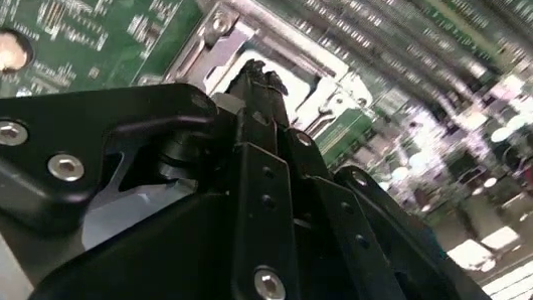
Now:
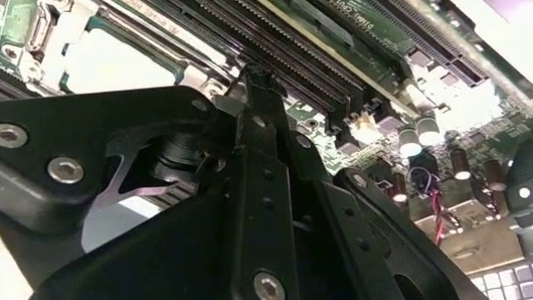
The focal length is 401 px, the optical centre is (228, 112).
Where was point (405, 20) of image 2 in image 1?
[510, 22]
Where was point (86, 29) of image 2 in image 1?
[239, 52]
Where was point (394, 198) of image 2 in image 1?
[485, 183]
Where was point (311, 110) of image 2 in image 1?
[415, 111]
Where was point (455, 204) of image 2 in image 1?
out of view
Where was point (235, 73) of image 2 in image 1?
[357, 83]
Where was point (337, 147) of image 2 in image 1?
[451, 134]
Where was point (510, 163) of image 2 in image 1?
out of view
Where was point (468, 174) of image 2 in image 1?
out of view
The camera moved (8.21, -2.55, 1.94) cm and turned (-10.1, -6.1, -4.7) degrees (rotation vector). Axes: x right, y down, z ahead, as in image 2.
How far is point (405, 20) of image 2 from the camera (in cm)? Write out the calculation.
In image 1: (510, 22)
Lens distortion: small
Corrected for the turn = (510, 22) rotated by (10.1, 6.1, 4.7) degrees = (609, -39)
Parallax in x = 609 - 405 = 204 px
Pixels from centre = 609 - 228 = 381 px
Depth = (focal length * move right - pixels from centre * move ahead) / parallax = (401 * 8.21 - 381 * 1.94) / 204 = (3292.21 - 739.14) / 204 = 2553.07 / 204 = 12.5 cm
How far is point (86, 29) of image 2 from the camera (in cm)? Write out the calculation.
In image 1: (239, 52)
Lens distortion: small
Corrected for the turn = (239, 52) rotated by (10.1, 6.1, 4.7) degrees = (292, -21)
Parallax in x = 292 - 86 = 206 px
Pixels from centre = 292 - 228 = 64 px
Depth = (focal length * move right - pixels from centre * move ahead) / parallax = (401 * 8.21 - 64 * 1.94) / 206 = (3292.21 - 124.16) / 206 = 3168.05 / 206 = 15.4 cm
